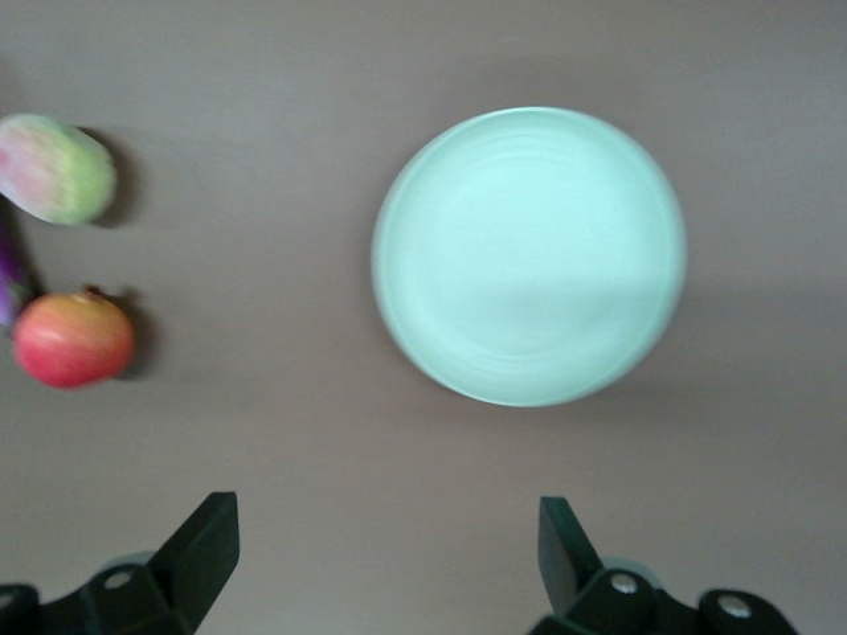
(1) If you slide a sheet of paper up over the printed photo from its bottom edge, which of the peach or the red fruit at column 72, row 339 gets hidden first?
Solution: The red fruit.
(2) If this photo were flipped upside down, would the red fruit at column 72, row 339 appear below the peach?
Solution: No.
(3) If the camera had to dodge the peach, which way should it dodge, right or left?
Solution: Right.
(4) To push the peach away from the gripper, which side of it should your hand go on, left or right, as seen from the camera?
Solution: Right.
